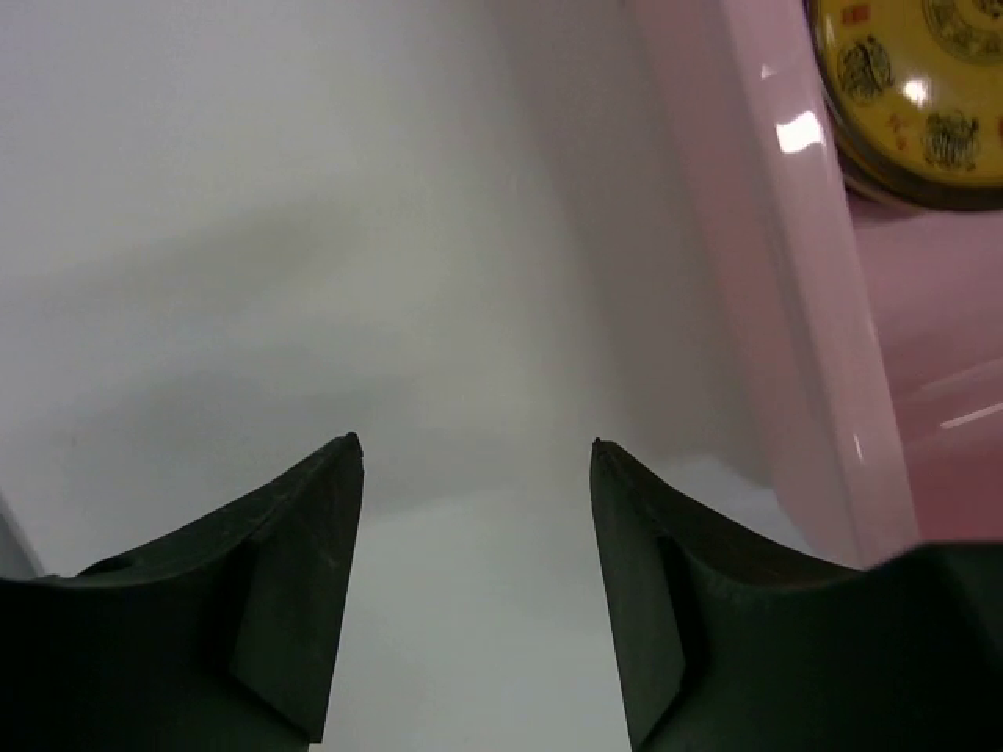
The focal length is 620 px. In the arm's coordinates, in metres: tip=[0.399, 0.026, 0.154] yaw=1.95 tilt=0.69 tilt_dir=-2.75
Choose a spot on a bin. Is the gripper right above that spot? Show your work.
Bin: at (784, 282)
Spot straight below the gripper: (496, 361)
Gap right in the picture ≈ 0.073 m
Gap up in the picture ≈ 0.040 m
Picture right, in the arm's axes = (cos(yaw), sin(yaw)) = (cos(1.95), sin(1.95)) = (-0.370, 0.929)
Picture up, in the arm's axes = (-sin(yaw), cos(yaw)) = (-0.929, -0.370)
Move = gap right × picture right + gap up × picture up = 0.073 × (-0.370, 0.929) + 0.040 × (-0.929, -0.370) = (-0.064, 0.053) m
Target = tip + move = (0.399, 0.026) + (-0.064, 0.053) = (0.335, 0.079) m
Length of the move = √((-0.064)² + 0.053²) = 0.083 m
Lined up (within 0.02 m)? 0.083 ≥ 0.02, so no
